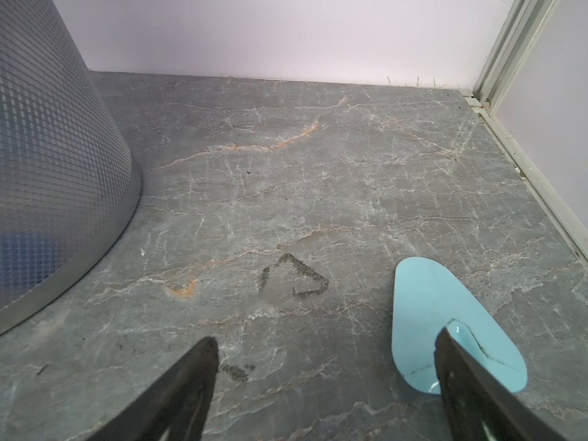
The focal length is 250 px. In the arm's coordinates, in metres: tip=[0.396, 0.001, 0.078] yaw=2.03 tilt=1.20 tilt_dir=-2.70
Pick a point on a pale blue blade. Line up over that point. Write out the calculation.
Pale blue blade: pixel (433, 303)
Spot straight below the gripper: (320, 386)
Offset right in the image ~ 0.071 m
Offset up in the image ~ 0.038 m
Image right, in the arm's axes = (cos(yaw), sin(yaw)) = (cos(2.03), sin(2.03)) = (-0.443, 0.896)
Image up, in the arm's axes = (-sin(yaw), cos(yaw)) = (-0.896, -0.443)
Move = offset right * image right + offset up * image up = 0.071 * (-0.443, 0.896) + 0.038 * (-0.896, -0.443) = (-0.066, 0.047) m
New position = tip + move = (0.396, 0.001) + (-0.066, 0.047) = (0.330, 0.048) m
Length of the move = sqrt((-0.066)**2 + 0.047**2) = 0.081 m
Already lined up (within 0.02 m)? 0.081 >= 0.02, so no
